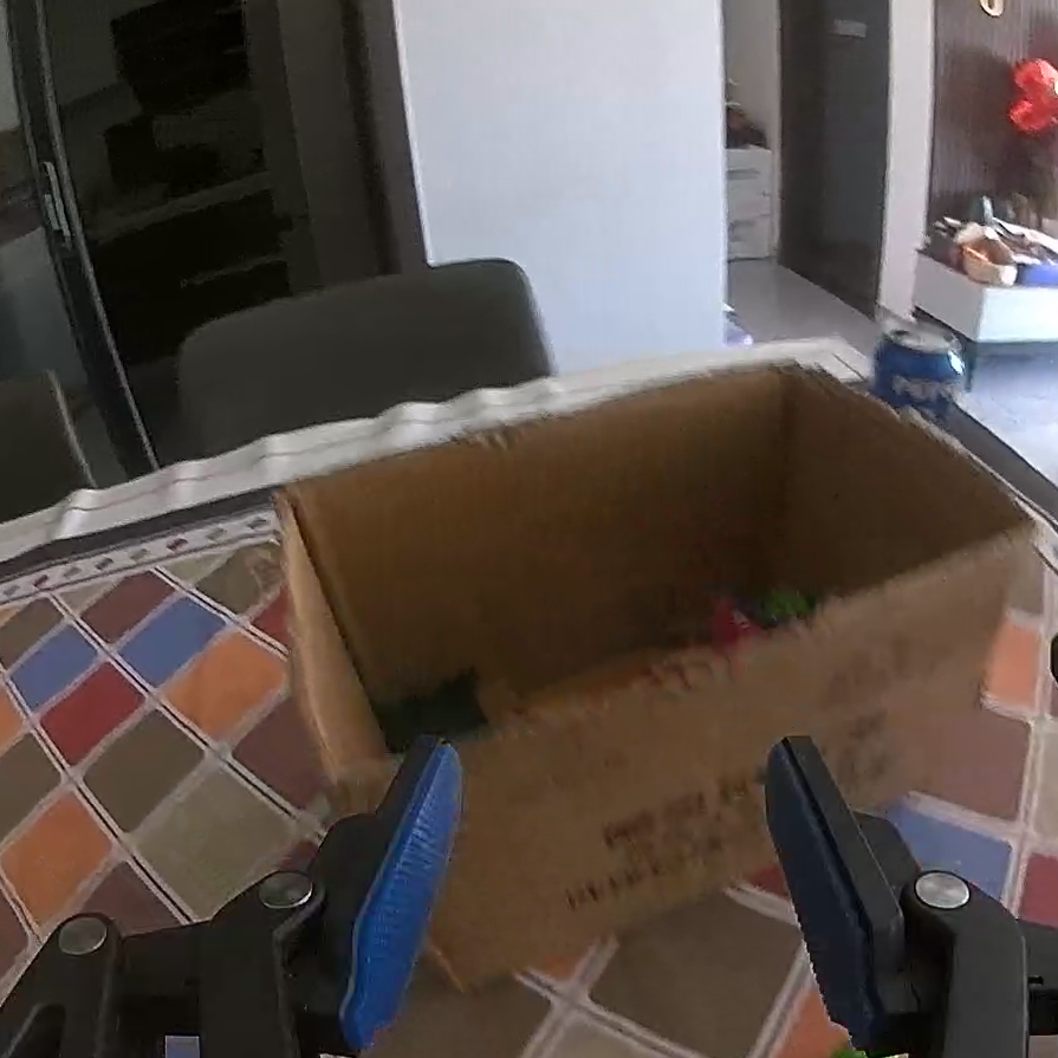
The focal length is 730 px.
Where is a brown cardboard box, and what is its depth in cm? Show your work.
Pixel: (538, 556)
Edges: (601, 404), (740, 877)
Apparent span = √((740 − 601)² + (877 − 404)²) = 493 px
Real span ≈ 19.6 cm
Depth = focal length × real span ÷ apparent span = 730 × 19.6 ÷ 493 = 29.0 cm
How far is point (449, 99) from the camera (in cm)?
107.2
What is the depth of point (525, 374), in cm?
68.4
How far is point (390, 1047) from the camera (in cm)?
22.6
